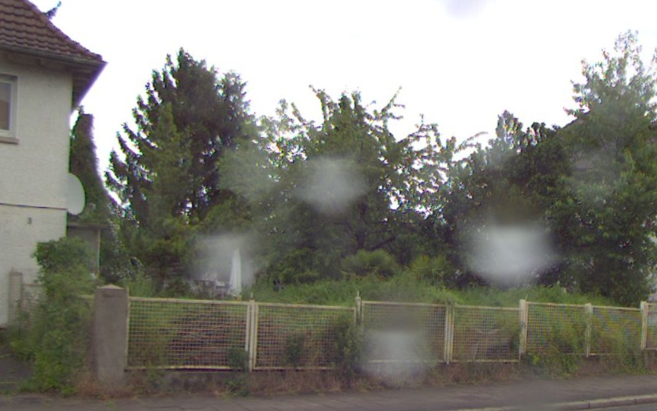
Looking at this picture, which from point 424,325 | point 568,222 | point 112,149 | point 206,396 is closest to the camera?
point 206,396

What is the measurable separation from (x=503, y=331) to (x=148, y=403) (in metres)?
7.46

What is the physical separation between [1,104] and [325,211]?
47.4ft

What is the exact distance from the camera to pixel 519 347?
15.1 m

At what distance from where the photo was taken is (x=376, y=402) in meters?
10.9

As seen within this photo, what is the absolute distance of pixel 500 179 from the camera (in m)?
21.4

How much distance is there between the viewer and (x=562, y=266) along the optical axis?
2128cm

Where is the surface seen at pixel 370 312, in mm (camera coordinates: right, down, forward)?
(738, 1789, 13420)

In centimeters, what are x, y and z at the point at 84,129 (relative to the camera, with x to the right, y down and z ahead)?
(-1051, -308, 3507)

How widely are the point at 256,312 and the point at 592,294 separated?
8905 mm

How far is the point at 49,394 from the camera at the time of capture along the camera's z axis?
422 inches

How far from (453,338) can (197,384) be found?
16.5 ft

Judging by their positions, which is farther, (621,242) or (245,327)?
(621,242)

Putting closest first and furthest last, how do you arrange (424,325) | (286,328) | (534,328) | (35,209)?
(286,328) → (424,325) → (534,328) → (35,209)

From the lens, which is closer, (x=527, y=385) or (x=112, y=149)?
(x=527, y=385)

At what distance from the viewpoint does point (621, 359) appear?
16433 millimetres

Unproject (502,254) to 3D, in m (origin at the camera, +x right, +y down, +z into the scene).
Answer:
(4.77, 1.28, 20.94)

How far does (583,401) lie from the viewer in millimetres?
12267

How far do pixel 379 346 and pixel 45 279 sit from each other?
580cm

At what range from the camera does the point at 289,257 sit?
2852cm

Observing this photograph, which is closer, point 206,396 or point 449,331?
point 206,396

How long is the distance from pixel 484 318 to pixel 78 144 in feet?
79.5

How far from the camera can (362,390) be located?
11917mm
